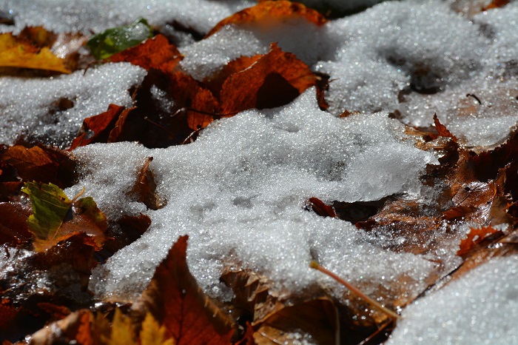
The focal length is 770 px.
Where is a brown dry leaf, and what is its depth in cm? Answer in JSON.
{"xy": [266, 83], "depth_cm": 47.2}
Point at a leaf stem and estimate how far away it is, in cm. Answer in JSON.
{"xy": [354, 289], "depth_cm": 35.2}
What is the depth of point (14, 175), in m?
0.44
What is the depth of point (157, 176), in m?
0.43
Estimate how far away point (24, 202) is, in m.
0.42
